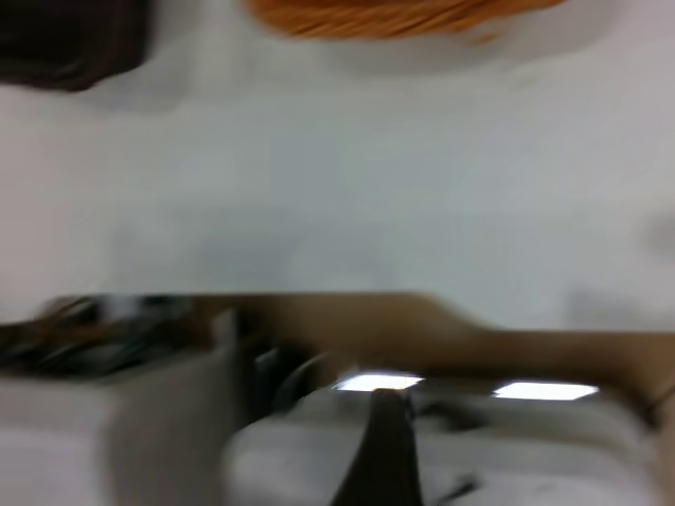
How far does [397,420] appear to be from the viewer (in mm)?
109

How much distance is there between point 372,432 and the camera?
10.6 cm

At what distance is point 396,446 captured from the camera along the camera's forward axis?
0.101 metres

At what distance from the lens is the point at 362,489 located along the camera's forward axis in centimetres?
9.0

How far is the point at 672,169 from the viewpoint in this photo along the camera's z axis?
14.48 inches
